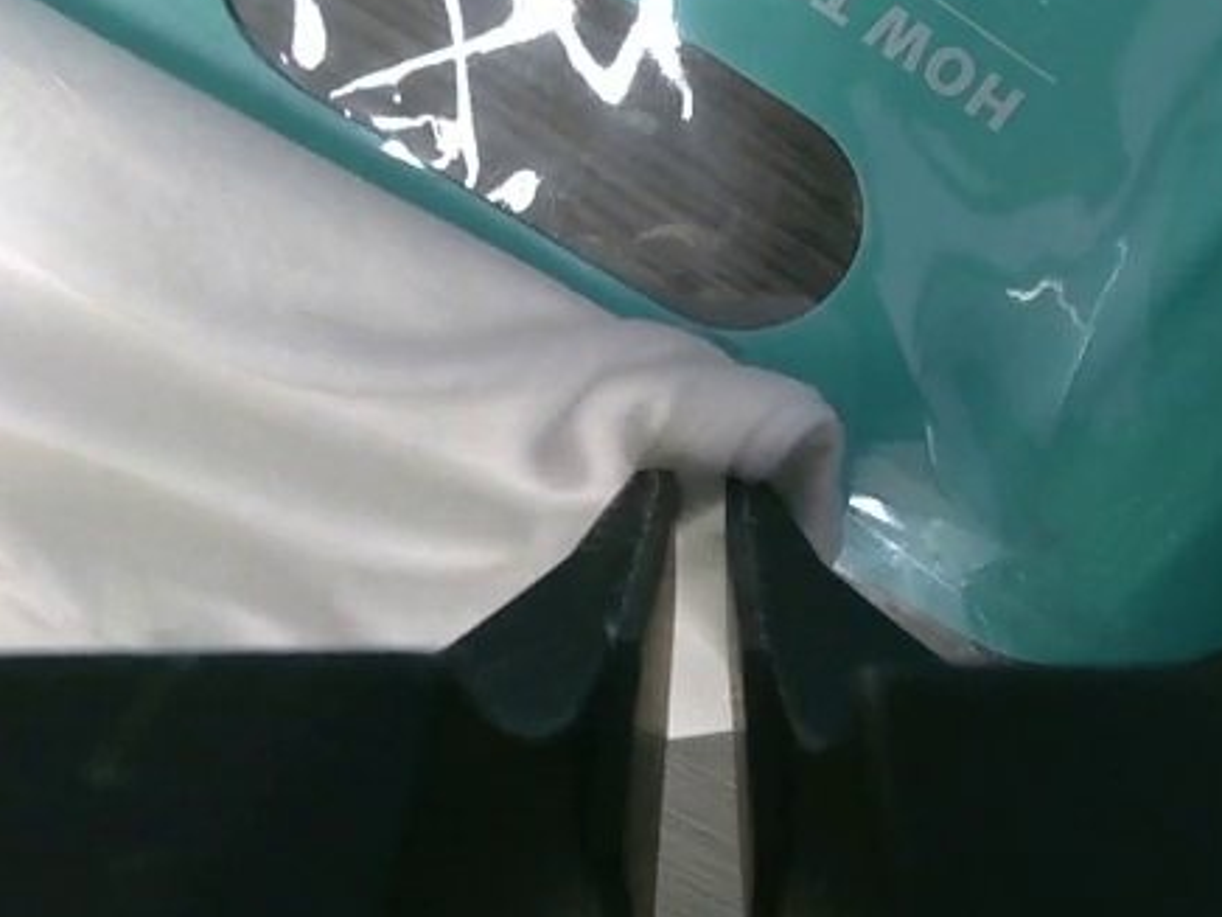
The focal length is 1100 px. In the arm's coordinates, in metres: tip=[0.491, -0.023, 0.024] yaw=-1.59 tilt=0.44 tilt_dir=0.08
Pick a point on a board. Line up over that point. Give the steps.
Board: at (1220, 107)
Where the gripper would land: (698, 490)
Gap right in the picture ~ 0.059 m
Gap up in the picture ~ 0.053 m
Picture right, in the arm's axes = (cos(yaw), sin(yaw)) = (cos(-1.59), sin(-1.59)) = (-0.019, -1.000)
Picture up, in the arm's axes = (-sin(yaw), cos(yaw)) = (1.000, -0.019)
Move = gap right * picture right + gap up * picture up = 0.059 * (-0.019, -1.000) + 0.053 * (1.000, -0.019) = (0.052, -0.060) m
Goal = tip + move = (0.491, -0.023) + (0.052, -0.060) = (0.543, -0.083) m
Distance to move = sqrt(0.052**2 + (-0.060)**2) = 0.079 m
Lined up before the move (within 0.02 m)? 0.079 >= 0.02, so no
